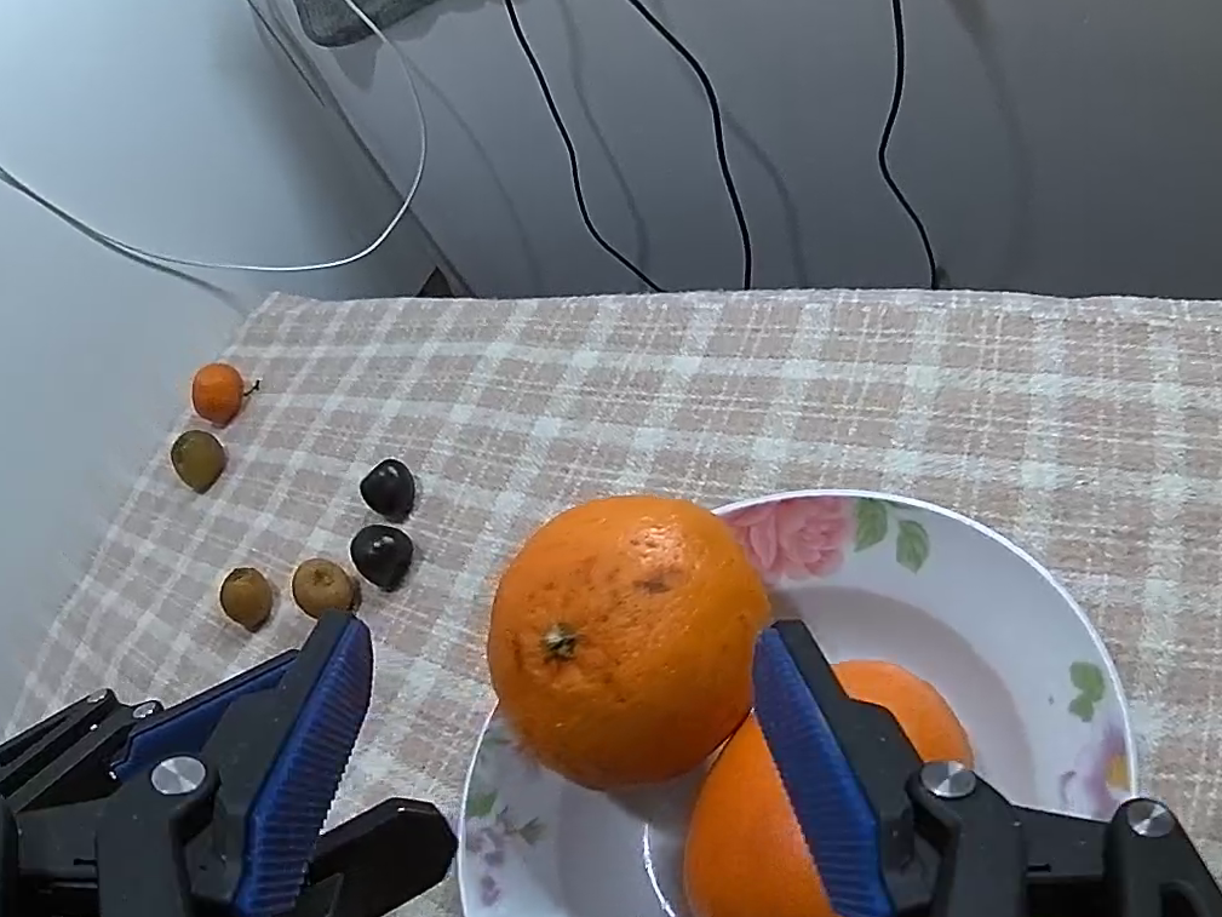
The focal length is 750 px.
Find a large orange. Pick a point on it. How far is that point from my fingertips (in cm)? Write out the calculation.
Where the fingertips would meet: pixel (563, 647), depth ≈ 12.9 cm
Large orange: pixel (632, 607), depth ≈ 15.8 cm
Ahead = object depth - fingertip depth = 15.8 - 12.9 = 2.9 cm
Right of the fingertips ≈ 1.5 cm
Down from the fingertips ≈ -0.1 cm
Total distance = √(ahead² + right² + down²) = √(2.9² + 1.5² + (-0.1)²) = 3.3 cm
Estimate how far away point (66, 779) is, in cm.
13.5
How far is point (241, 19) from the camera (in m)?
0.489
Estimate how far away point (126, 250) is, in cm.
45.0
